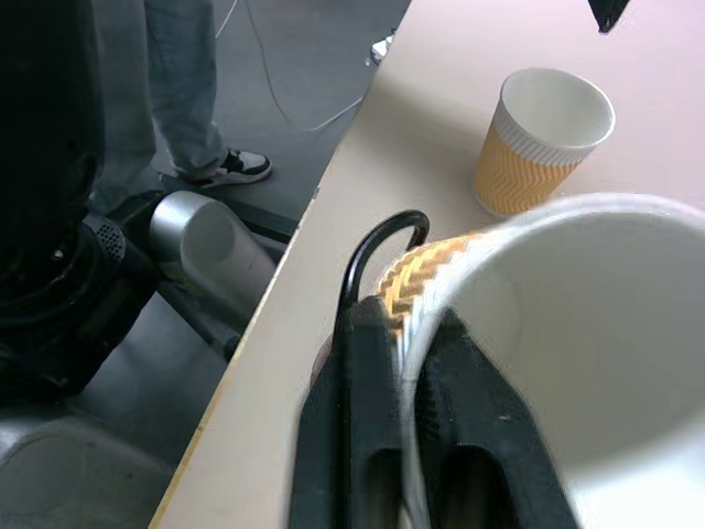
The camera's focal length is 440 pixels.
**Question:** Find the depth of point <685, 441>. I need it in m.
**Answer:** 0.104 metres

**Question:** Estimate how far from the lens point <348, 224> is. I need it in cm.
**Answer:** 30.7 centimetres

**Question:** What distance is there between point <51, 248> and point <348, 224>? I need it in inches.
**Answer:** 8.3 inches

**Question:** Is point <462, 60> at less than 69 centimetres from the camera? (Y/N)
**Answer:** Y

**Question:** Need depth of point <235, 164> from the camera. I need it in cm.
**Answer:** 133.2 centimetres

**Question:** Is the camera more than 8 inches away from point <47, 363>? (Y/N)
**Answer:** Y

